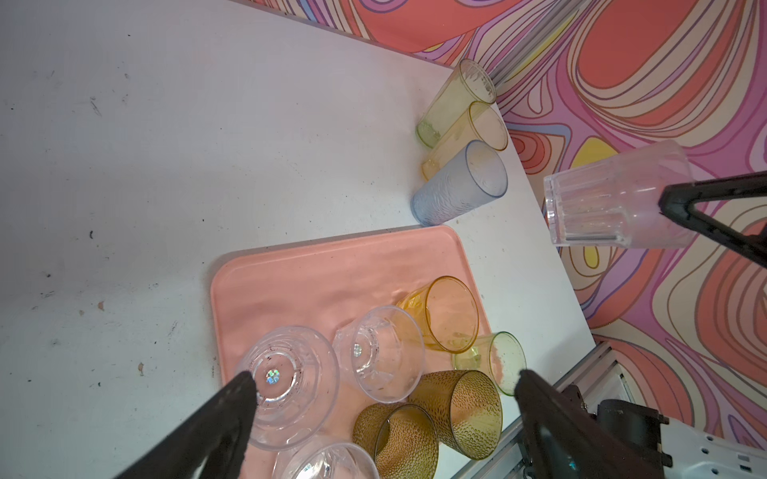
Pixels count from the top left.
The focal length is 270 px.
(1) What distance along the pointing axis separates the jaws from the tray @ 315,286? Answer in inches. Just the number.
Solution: 8
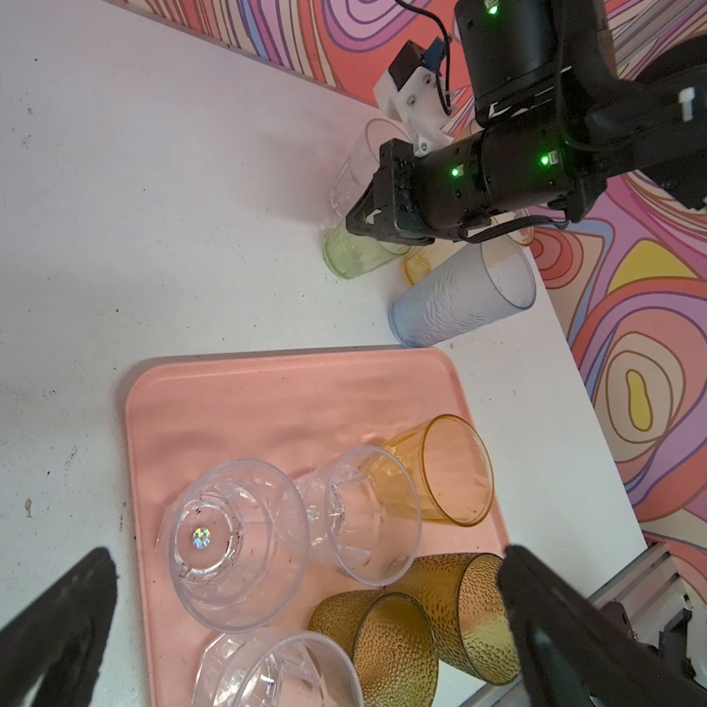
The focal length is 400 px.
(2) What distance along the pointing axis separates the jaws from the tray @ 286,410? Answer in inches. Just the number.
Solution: 9
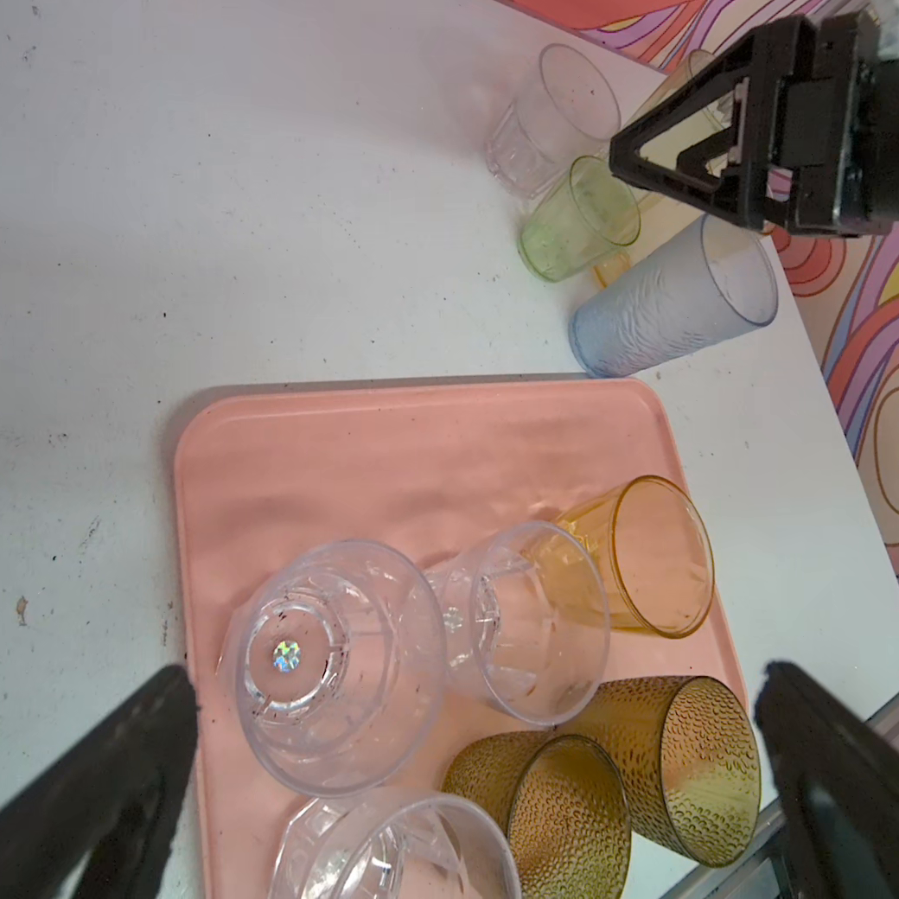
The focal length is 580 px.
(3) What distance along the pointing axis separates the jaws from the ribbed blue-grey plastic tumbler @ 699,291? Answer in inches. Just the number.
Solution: 12
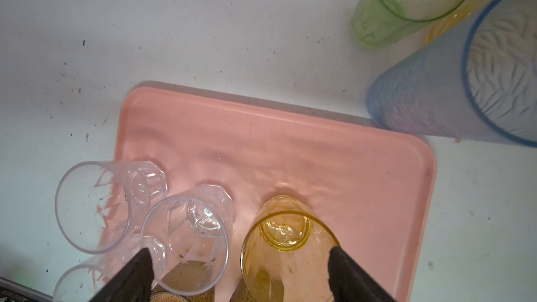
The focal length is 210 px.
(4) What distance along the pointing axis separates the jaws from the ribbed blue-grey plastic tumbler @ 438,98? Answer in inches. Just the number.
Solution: 3
